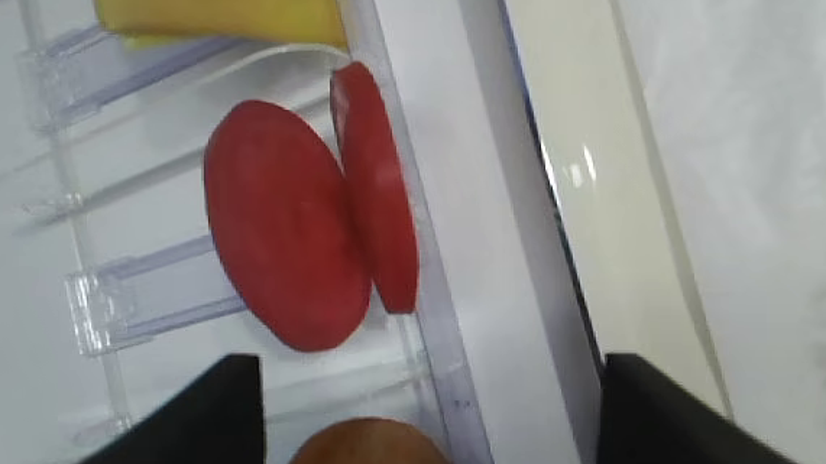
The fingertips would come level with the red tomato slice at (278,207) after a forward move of 11.1 centimetres.
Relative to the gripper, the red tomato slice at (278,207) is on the left.
